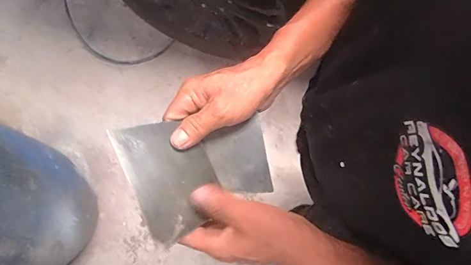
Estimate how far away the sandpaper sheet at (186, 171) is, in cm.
37.7
